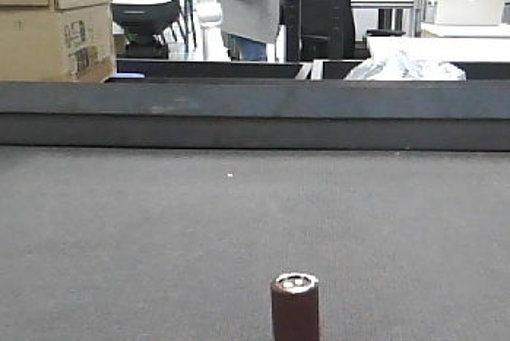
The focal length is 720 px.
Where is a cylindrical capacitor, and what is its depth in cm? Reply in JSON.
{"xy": [294, 310], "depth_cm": 43.0}
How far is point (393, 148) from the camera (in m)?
0.886
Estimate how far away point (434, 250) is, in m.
0.593
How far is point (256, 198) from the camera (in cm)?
71.8
